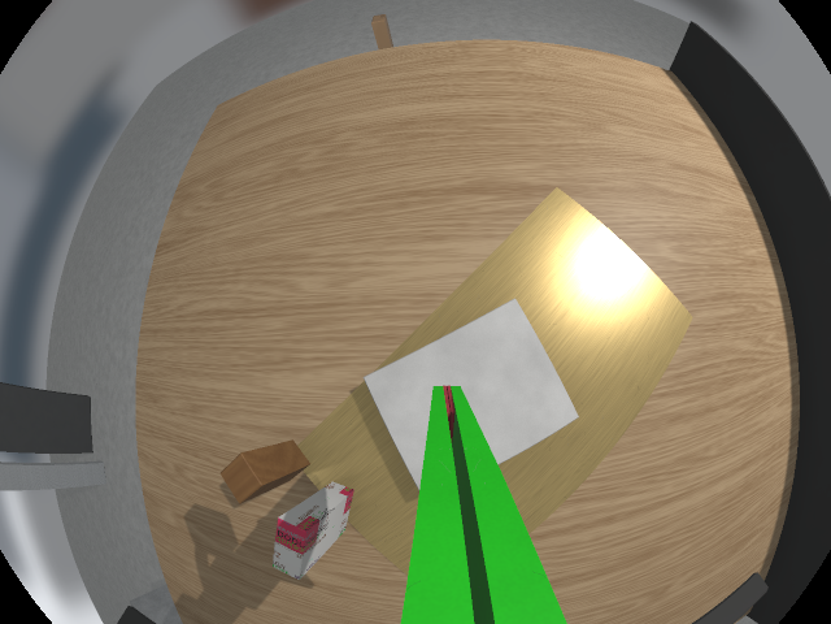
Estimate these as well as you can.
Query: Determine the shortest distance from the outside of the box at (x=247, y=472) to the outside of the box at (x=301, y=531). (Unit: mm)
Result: 26
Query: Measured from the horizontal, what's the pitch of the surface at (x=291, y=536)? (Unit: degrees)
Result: 0
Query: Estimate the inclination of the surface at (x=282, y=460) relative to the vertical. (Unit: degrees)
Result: 0
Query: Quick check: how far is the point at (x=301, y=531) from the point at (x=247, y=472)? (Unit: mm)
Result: 62
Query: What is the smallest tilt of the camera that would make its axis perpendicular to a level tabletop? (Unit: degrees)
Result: 16
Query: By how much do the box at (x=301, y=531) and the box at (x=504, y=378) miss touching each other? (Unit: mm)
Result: 61
